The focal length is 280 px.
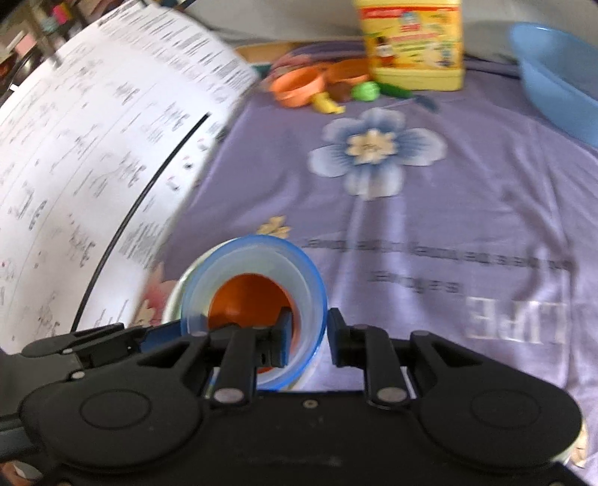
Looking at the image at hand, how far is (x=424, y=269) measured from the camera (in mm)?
235

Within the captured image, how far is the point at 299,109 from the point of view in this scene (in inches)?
16.65

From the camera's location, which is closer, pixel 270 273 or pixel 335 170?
pixel 270 273

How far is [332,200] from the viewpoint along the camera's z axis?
0.31 metres

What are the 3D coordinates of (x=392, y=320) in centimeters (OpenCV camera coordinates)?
(7.0, 6.1, 22.0)

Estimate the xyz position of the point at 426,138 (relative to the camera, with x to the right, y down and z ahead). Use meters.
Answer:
(0.149, -0.137, 0.312)

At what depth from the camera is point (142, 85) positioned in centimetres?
39.9

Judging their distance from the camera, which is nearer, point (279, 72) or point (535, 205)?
point (535, 205)

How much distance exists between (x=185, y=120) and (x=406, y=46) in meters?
0.40

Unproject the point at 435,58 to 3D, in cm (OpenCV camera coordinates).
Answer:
(18.4, -27.5, 30.6)

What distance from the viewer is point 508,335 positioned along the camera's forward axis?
18.0 cm

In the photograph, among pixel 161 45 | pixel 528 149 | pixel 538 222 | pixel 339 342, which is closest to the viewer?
pixel 339 342

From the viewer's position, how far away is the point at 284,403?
5.4 cm

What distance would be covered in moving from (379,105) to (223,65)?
393mm

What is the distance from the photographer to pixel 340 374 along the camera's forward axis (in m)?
0.21

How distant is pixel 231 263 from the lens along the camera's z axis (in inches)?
6.60

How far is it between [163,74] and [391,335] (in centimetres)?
59.5

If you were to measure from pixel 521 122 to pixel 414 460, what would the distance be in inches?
16.68

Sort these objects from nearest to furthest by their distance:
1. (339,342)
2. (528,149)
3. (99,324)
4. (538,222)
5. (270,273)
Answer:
(339,342) → (270,273) → (538,222) → (528,149) → (99,324)

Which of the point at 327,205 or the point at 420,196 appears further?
the point at 327,205

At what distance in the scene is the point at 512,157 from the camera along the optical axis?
25.8 cm

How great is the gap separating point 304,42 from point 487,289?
545 millimetres

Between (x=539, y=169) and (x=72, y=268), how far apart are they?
65.5 cm
